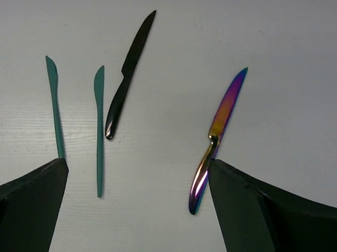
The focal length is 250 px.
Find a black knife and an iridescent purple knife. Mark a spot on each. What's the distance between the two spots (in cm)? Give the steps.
Black knife: at (128, 73), depth ≈ 35.6 cm
Iridescent purple knife: at (219, 131), depth ≈ 32.4 cm
Gap across the image ≈ 14.4 cm
Depth gap = 35.6 - 32.4 = 3.2 cm
Straight-line distance = √(gap across the image² + depth gap²) = √(14.4² + 3.2²) = 14.8 cm
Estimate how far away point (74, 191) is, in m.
0.320
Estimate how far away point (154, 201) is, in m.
0.310
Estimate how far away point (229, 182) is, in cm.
11.1
